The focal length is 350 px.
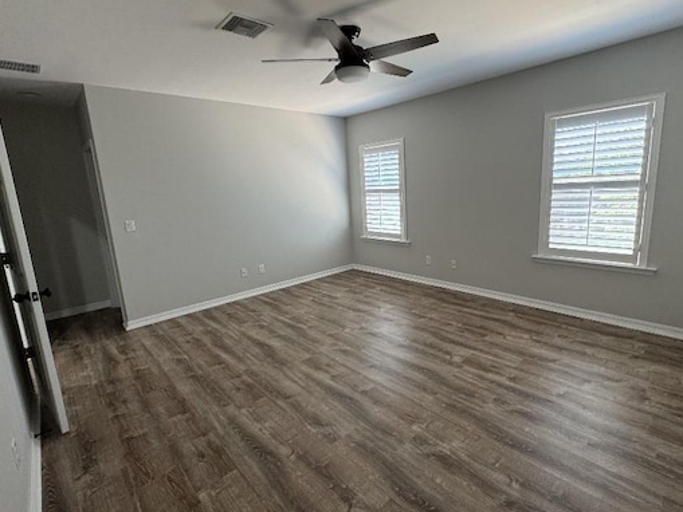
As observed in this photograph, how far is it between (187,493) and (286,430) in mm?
596

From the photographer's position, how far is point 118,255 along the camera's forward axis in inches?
157

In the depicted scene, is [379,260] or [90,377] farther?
[379,260]

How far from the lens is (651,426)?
76.6 inches

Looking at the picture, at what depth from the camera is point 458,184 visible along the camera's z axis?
4.39 meters

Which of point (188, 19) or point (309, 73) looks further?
point (309, 73)

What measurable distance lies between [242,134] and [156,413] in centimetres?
352

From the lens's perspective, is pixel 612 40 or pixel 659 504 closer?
pixel 659 504

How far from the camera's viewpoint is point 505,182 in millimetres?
3907

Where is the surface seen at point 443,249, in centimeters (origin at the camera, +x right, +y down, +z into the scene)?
(144, -9, 474)

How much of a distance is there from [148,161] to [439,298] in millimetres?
3841

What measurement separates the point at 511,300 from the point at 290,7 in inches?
146

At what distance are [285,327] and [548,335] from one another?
104 inches

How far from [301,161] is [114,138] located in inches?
93.2

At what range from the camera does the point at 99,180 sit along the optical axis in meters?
3.87

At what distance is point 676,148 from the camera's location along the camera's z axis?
8.82ft

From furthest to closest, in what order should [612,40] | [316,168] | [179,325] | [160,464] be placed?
[316,168] → [179,325] → [612,40] → [160,464]

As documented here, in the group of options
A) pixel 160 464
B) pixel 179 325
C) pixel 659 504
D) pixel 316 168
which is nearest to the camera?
pixel 659 504

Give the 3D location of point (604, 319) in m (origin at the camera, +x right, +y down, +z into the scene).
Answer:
(2.66, 0.64, 3.32)

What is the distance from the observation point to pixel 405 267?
5.37 metres

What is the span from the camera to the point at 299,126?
5.28 meters

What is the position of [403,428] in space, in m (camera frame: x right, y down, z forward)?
(0.39, 1.07, 2.14)

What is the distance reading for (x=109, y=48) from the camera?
9.05ft
